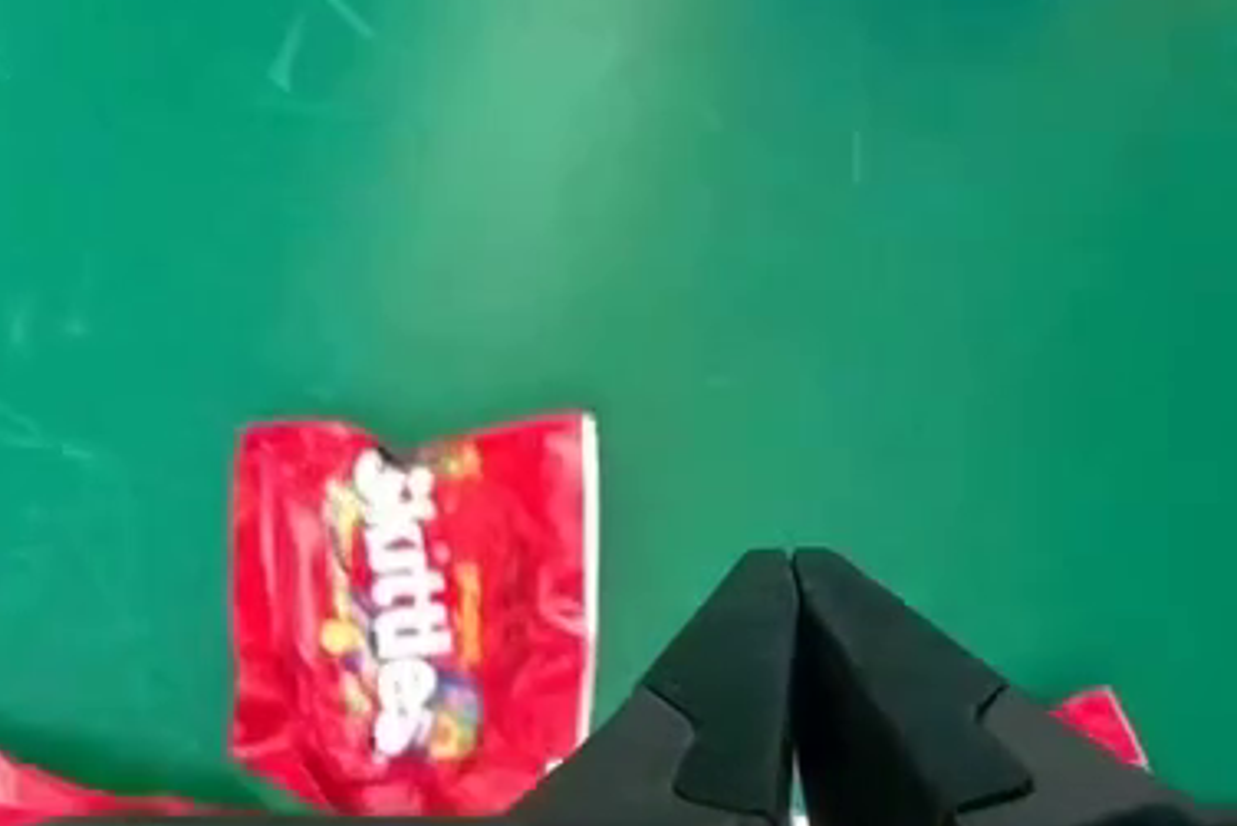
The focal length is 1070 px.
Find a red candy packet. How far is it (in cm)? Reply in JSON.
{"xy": [412, 557], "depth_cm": 20.3}
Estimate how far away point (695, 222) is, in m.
0.236
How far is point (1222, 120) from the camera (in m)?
0.279
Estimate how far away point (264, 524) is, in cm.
20.3
